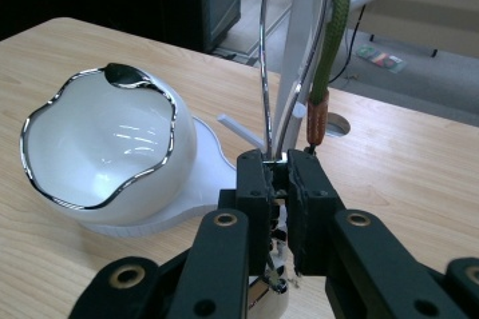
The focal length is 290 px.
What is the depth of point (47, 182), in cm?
23.1
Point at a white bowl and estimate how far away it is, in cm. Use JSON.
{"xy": [109, 139], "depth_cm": 28.2}
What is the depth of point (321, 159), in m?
0.342
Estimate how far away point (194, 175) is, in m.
0.298
